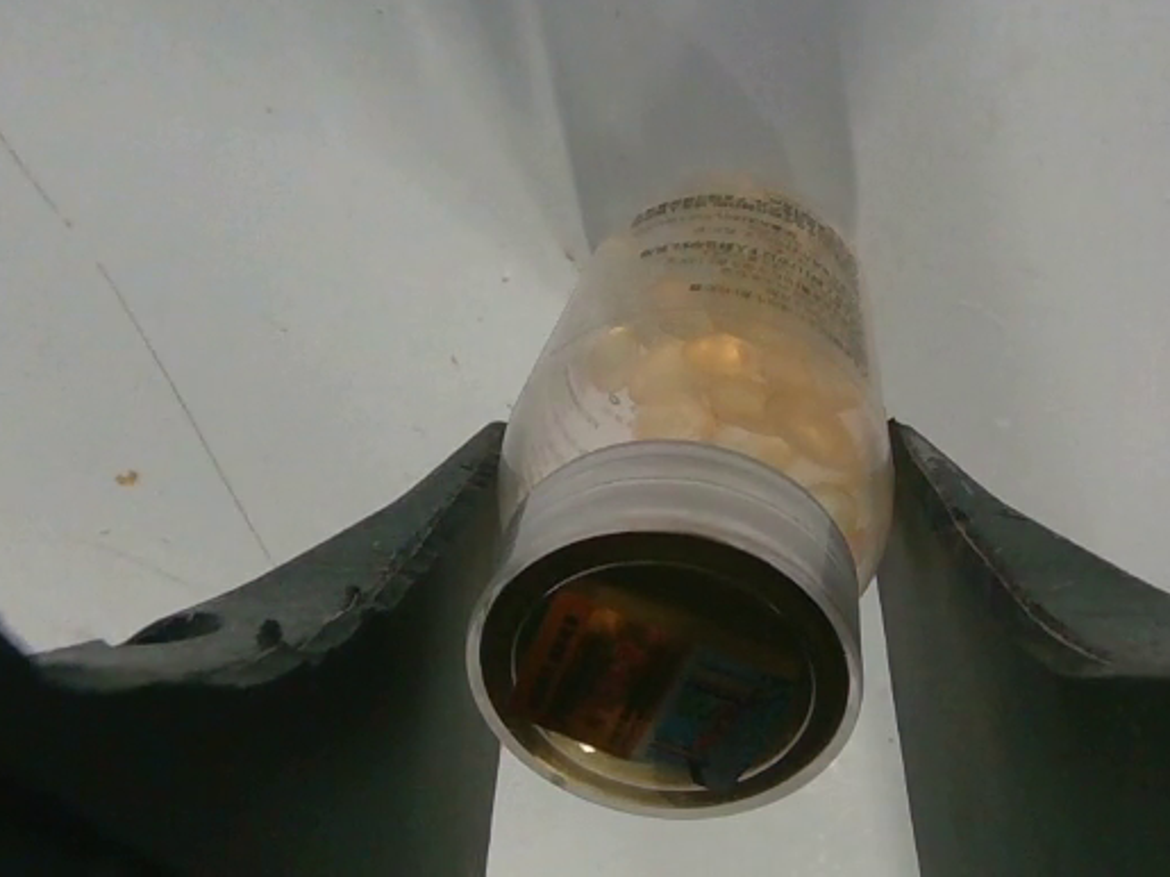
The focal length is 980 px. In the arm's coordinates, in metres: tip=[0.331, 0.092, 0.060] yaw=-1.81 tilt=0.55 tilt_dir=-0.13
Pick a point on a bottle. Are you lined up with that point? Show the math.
Bottle: at (694, 485)
Spot straight below the gripper: (701, 448)
Offset right in the image ≈ 0.002 m
Offset up in the image ≈ 0.016 m (measured in the arm's xy plane; from this camera angle, the point appears below the landing spot)
Image right, in the arm's axes = (cos(yaw), sin(yaw)) = (cos(-1.81), sin(-1.81)) = (-0.237, -0.972)
Image up, in the arm's axes = (-sin(yaw), cos(yaw)) = (0.972, -0.237)
Move = offset right × image right + offset up × image up = 0.002 × (-0.237, -0.972) + 0.016 × (0.972, -0.237) = (0.015, -0.006) m
New position = tip + move = (0.331, 0.092) + (0.015, -0.006) = (0.346, 0.086) m
Distance to move = √(0.015² + (-0.006)²) = 0.016 m
Lined up (within 0.02 m)? 0.016 < 0.02, so yes
